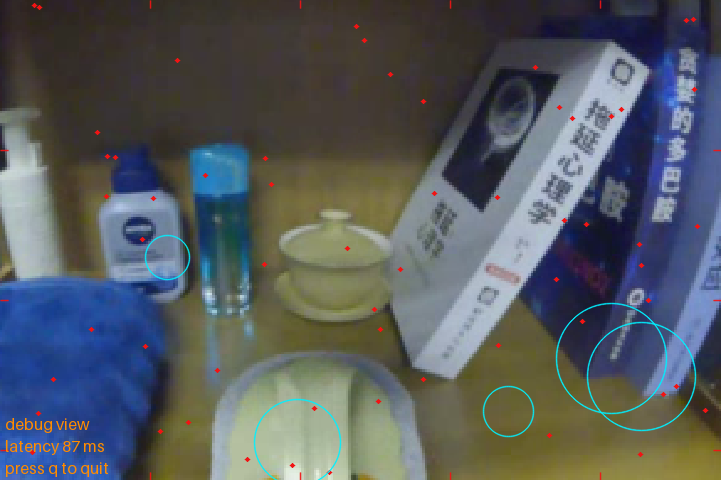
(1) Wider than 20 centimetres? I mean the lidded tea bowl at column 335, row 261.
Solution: Nope
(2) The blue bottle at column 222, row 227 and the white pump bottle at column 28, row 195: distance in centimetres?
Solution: Roughly 16 centimetres
